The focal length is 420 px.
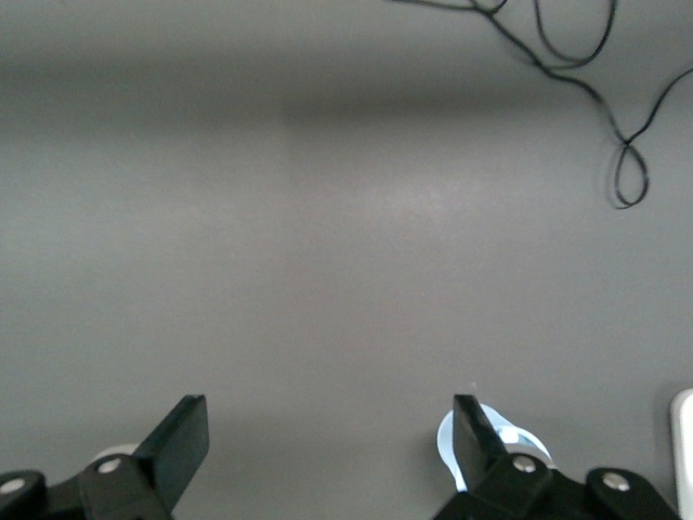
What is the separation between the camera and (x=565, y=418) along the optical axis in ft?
1.549

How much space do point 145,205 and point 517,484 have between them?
47.9cm

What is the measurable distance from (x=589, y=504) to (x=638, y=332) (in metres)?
0.474

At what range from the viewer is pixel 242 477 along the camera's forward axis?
462mm

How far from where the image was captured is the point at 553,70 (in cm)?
49.2

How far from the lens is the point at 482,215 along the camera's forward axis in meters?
0.481

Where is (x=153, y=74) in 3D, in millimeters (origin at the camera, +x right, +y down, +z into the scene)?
(-227, -217, 482)

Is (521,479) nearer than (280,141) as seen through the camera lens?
Yes

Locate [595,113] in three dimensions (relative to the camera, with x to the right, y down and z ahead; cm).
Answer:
(29.0, -17.5, 49.0)

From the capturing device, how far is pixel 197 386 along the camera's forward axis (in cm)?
46.6

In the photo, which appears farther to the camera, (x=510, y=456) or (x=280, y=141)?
(x=280, y=141)

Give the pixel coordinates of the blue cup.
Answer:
(445, 444)

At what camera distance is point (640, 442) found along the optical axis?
47.3 cm

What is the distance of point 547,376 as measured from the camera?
47.4 cm

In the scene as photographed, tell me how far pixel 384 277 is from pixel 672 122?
1.275 feet

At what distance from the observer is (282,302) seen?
47.2cm

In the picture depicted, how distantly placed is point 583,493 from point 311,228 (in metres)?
0.401
